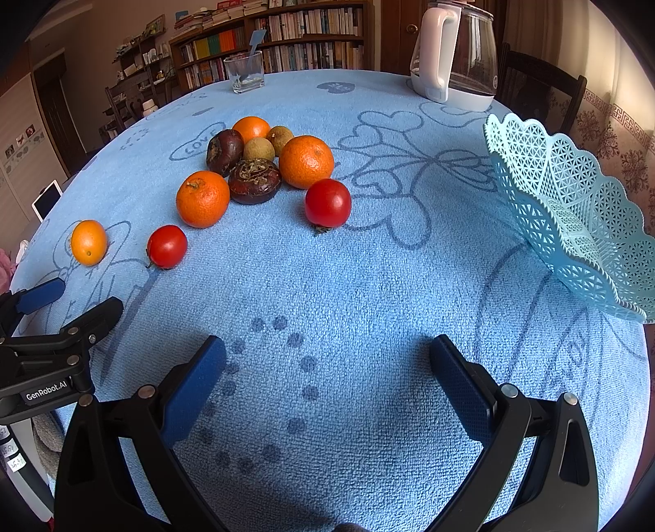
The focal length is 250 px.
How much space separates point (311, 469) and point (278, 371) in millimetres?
46

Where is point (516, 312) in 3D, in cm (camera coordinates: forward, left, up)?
(11.0, -10.8, -2.5)

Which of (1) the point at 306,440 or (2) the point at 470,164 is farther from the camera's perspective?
(2) the point at 470,164

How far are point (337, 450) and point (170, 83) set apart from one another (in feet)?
8.320

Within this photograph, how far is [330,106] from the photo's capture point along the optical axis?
0.269 metres

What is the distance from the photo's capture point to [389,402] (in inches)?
3.65

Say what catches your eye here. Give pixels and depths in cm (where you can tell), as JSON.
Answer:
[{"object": "clear jug", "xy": [455, 57]}, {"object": "blue tablecloth", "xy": [348, 286], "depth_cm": 12.9}]

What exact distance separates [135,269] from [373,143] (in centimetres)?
22.4

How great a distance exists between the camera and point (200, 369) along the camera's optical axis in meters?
0.081

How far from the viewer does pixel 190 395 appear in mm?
71

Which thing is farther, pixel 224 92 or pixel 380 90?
pixel 224 92

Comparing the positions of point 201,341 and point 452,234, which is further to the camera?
point 452,234

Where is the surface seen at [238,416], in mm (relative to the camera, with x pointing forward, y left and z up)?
(90, 37, -64)

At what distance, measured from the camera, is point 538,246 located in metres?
0.114

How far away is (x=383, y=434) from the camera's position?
3.30 inches

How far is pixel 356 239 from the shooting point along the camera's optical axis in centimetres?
14.6

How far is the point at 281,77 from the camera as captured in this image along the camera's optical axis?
0.394 metres
